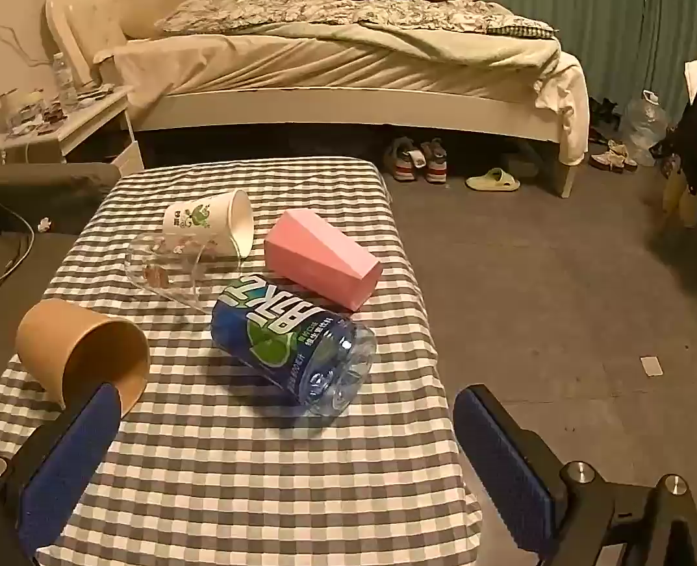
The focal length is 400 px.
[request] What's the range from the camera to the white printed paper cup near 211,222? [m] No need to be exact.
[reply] 0.37 m.
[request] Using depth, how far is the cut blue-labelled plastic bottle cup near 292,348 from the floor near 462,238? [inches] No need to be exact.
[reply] 46 in.
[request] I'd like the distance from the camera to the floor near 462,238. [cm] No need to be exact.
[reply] 133 cm.
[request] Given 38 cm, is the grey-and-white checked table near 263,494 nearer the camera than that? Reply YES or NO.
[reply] YES.
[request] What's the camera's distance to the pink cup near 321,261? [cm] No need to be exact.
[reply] 34 cm.
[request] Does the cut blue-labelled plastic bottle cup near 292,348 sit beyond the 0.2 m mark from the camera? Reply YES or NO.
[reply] YES.
